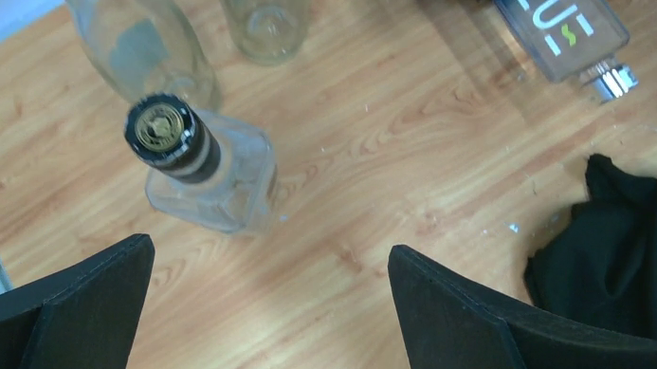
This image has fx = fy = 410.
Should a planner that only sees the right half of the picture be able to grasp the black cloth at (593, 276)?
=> yes
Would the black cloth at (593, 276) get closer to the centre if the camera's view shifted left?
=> no
